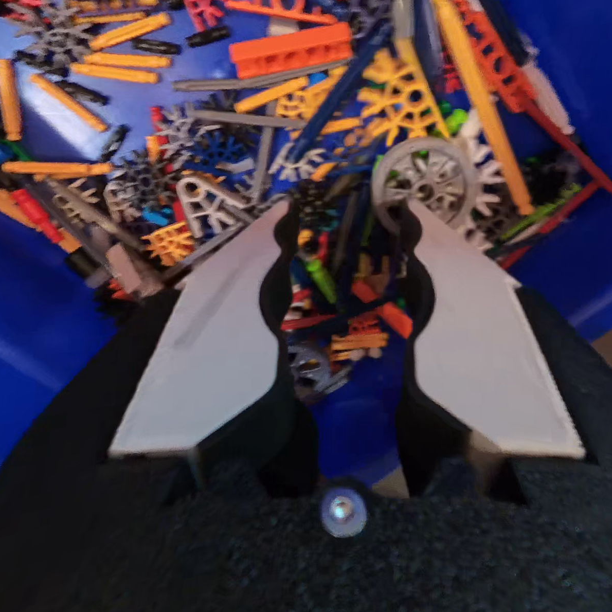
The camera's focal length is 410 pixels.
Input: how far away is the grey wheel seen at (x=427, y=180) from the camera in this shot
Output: 140 millimeters.
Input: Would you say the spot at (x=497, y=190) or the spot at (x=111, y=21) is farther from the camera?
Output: The spot at (x=497, y=190).
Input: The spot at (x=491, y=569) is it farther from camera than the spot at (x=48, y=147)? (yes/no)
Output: No.
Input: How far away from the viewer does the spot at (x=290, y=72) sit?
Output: 130 millimeters.
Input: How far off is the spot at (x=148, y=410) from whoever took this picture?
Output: 74 millimeters.
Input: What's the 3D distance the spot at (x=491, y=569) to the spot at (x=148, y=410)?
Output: 54 millimeters.
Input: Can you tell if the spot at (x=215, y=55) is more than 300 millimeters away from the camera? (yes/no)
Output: No.
